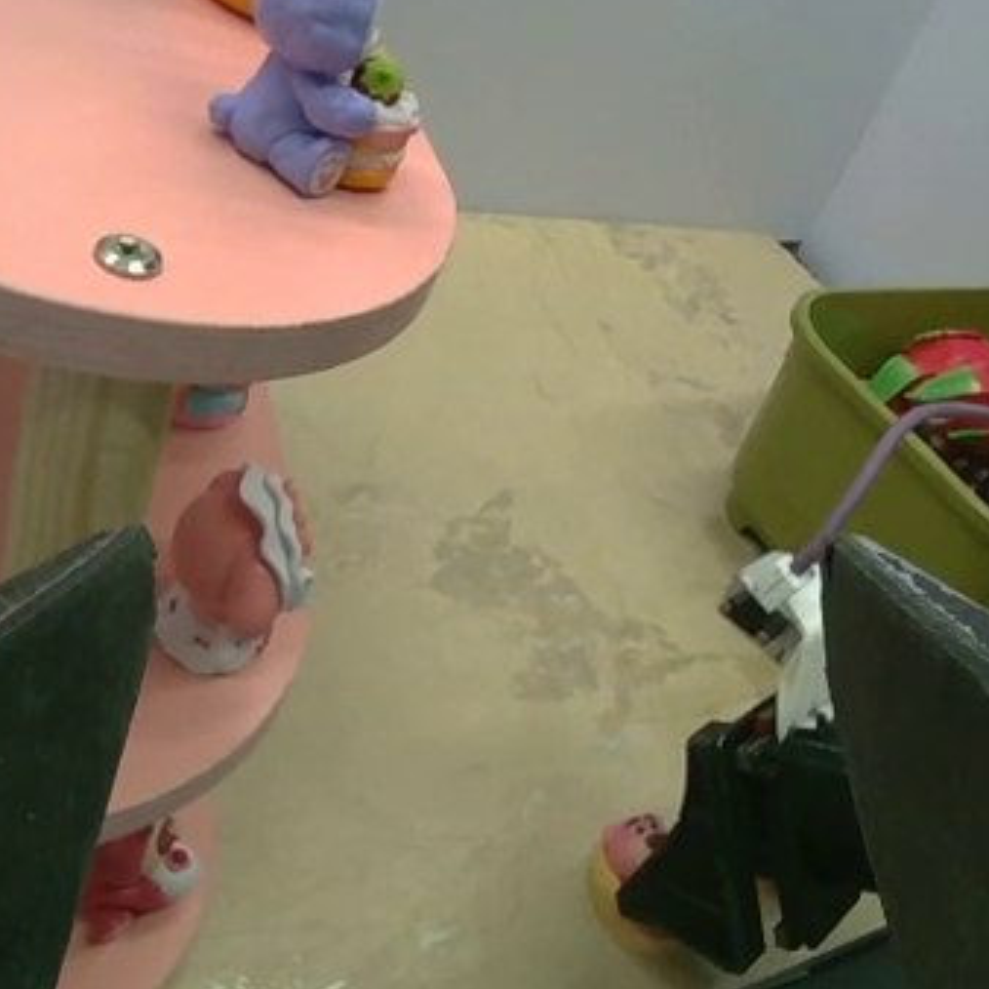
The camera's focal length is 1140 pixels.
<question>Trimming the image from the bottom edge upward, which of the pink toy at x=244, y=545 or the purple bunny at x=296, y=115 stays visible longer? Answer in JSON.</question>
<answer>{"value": "the purple bunny"}</answer>
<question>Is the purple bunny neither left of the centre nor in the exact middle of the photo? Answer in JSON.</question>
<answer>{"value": "no"}</answer>
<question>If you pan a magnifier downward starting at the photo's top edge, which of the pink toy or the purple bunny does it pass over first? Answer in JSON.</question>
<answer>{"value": "the purple bunny"}</answer>
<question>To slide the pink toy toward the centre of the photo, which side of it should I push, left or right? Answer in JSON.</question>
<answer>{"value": "left"}</answer>
